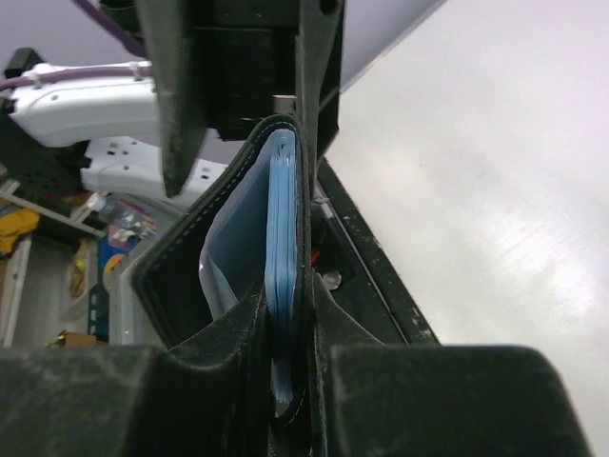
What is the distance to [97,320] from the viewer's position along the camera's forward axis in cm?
208.8

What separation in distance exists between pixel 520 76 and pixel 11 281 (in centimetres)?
240.0

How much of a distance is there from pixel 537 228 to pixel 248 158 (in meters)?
0.384

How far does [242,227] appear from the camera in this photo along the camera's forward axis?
0.141 metres

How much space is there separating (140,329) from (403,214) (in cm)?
59.1

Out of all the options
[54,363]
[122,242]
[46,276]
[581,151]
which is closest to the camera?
[54,363]

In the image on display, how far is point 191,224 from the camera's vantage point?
0.137m

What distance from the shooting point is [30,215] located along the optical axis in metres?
2.164

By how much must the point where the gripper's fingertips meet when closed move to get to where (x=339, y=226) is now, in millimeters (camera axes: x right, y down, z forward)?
(55, -26, 422)

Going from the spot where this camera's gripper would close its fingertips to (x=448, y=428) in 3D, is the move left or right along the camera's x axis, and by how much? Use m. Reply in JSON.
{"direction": "right", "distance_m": 0.017}

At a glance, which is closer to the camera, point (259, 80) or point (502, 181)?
point (259, 80)

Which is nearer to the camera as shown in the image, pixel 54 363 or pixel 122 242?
pixel 54 363

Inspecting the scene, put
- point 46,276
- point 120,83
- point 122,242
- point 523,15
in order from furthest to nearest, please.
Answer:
point 46,276 → point 122,242 → point 523,15 → point 120,83

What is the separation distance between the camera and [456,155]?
1.632ft

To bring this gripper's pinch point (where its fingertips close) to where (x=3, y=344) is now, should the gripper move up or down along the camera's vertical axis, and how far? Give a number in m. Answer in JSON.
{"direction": "down", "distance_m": 0.511}

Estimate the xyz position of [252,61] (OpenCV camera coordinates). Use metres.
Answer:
(-0.027, -0.085, 0.186)

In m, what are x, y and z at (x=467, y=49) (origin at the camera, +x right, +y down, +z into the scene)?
(0.242, -0.272, 0.557)

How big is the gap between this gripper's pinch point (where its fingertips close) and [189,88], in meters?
0.093

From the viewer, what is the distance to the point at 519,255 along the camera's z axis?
40.5 cm

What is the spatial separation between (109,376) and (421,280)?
1.500 ft

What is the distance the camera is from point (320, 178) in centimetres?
63.5

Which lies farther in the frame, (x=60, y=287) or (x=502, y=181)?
(x=60, y=287)

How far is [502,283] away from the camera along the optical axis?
0.404 metres

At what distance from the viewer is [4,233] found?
2074mm

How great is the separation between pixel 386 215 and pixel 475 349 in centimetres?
50.3

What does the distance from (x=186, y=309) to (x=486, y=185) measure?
0.420 meters

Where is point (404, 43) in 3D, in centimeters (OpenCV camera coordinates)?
(17.0, -32.6, 64.6)
